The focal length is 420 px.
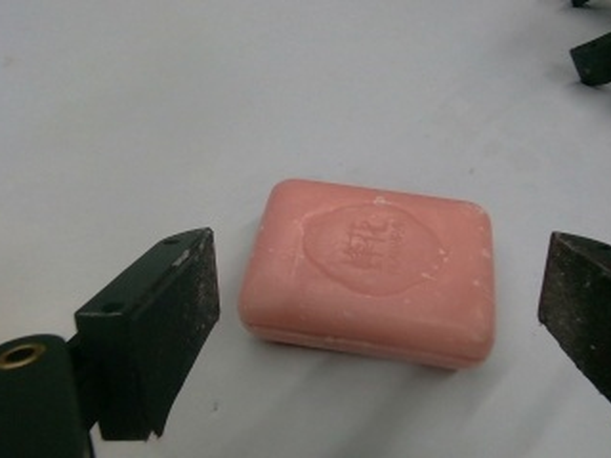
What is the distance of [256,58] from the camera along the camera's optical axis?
226 mm

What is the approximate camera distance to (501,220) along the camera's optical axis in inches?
6.47

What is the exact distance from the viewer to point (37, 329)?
148 millimetres

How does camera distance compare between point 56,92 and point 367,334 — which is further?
point 56,92

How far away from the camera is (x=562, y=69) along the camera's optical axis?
21.5cm

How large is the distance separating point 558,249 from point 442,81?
152mm

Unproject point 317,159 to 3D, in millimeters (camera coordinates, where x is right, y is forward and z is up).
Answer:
(6, 186, 31)

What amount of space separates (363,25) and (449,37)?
0.050 metres

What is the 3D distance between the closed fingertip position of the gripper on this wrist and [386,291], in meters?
0.014

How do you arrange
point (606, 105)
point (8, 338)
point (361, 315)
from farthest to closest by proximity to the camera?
point (606, 105) → point (8, 338) → point (361, 315)

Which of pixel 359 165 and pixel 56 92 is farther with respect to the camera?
pixel 56 92

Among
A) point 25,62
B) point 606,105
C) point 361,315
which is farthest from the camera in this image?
point 25,62

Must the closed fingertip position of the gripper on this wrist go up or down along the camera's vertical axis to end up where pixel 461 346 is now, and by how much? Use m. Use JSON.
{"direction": "down", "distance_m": 0.026}

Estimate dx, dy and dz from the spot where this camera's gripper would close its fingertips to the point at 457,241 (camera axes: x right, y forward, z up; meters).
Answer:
(0.029, 0.014, 0.004)

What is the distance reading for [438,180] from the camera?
177 mm

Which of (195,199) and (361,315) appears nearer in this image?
(361,315)

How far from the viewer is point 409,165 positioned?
18.2cm

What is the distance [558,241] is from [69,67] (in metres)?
0.242

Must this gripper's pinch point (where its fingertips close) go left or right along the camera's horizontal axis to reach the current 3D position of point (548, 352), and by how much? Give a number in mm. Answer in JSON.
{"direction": "right", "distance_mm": 65}

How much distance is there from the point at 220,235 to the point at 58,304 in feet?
0.198

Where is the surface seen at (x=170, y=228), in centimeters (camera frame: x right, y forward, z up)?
(-5.3, 16.8, 0.0)

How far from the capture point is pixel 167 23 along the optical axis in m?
0.245

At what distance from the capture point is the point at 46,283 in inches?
6.20

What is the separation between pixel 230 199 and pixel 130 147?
56 mm

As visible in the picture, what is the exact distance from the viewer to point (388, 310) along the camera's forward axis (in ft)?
0.386

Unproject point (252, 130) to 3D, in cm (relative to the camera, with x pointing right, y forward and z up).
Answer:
(-2.4, 19.7, 4.6)
